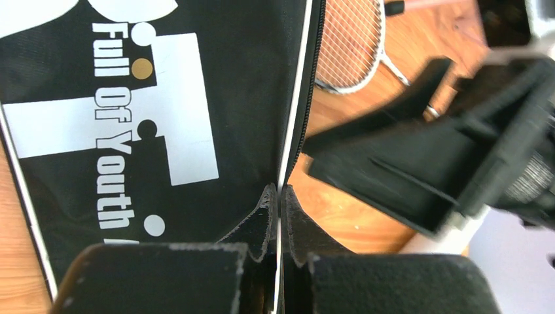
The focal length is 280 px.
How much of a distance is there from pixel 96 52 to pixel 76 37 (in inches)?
0.45

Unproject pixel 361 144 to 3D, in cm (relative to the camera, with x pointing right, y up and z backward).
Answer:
(4.1, 0.8, -14.8)

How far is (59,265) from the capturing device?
6.36 inches

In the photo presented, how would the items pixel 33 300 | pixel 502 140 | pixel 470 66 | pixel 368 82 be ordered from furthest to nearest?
pixel 470 66 > pixel 368 82 > pixel 33 300 > pixel 502 140

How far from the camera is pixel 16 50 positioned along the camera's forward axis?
0.482 ft

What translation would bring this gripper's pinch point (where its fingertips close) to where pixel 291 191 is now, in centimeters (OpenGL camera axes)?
(0.6, 0.2, 1.4)

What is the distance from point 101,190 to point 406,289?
181mm

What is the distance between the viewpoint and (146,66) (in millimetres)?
169

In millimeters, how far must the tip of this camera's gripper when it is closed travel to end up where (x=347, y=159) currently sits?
40

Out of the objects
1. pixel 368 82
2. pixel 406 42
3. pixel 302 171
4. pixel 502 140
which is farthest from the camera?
pixel 406 42

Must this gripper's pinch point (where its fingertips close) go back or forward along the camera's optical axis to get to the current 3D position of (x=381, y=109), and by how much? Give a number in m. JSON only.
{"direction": "forward", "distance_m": 0.045}

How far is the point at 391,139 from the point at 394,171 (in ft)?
0.056

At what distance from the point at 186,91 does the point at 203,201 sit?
6.9 centimetres

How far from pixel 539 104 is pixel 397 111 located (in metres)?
0.076

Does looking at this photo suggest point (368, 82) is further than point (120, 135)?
Yes

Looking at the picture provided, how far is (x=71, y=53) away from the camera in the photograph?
157 mm

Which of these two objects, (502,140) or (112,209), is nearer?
(502,140)

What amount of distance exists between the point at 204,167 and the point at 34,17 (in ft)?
0.389

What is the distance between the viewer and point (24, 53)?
5.85 inches

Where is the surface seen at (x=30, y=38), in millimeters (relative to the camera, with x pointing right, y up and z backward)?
(-134, 64, -149)

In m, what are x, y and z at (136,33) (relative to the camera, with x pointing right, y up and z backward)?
(-0.086, 0.075, -0.165)

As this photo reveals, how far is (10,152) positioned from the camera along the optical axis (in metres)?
0.152

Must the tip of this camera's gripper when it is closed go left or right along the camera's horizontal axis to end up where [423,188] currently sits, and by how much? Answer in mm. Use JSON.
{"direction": "right", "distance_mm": 78}

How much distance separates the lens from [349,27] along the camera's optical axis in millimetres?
339

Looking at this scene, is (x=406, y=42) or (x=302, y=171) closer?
(x=302, y=171)

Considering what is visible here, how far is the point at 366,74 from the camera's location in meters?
0.363

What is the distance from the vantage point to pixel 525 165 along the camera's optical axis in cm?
15.0
